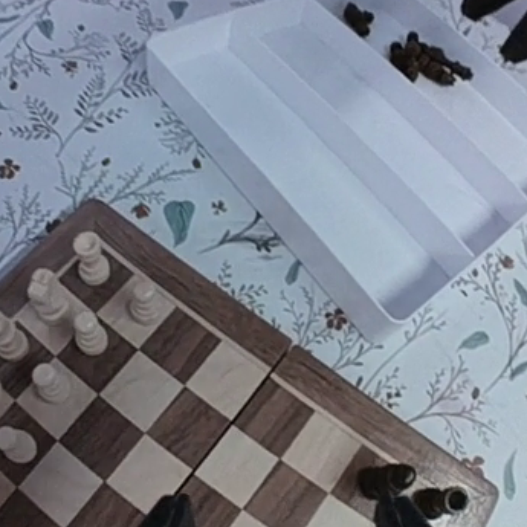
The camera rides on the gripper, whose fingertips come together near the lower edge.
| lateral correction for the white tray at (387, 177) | right 2.7 in |
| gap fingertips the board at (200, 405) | 6.1 in |
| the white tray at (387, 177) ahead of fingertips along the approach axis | 10.5 in |
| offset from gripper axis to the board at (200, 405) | left 1.6 in, down 3.3 in |
